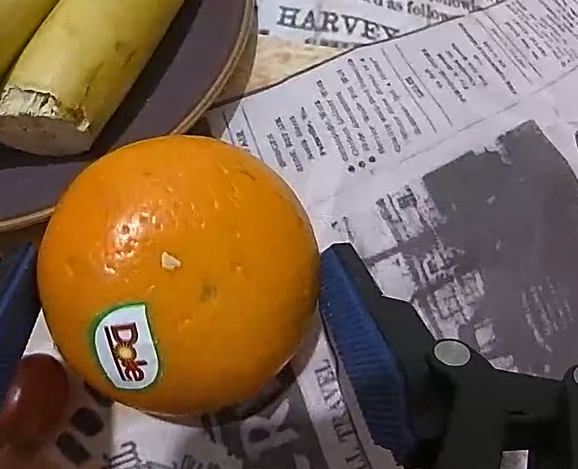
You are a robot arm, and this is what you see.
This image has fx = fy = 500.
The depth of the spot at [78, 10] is 135 mm.
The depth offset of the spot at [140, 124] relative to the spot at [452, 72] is -27 mm.
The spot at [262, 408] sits 133 mm from the camera.
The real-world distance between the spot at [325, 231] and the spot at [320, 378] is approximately 43 mm.
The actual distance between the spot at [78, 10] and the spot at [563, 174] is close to 172 mm.
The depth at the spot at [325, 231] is 152 mm.
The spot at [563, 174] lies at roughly 159 mm from the camera.
